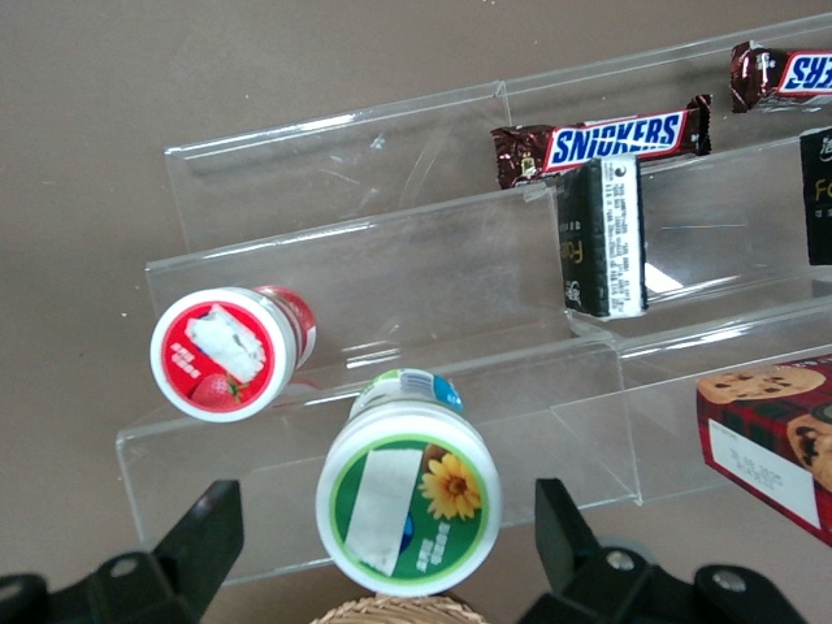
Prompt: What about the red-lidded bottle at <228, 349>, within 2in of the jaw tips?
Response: No

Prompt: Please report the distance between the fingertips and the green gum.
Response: Roughly 0.6in

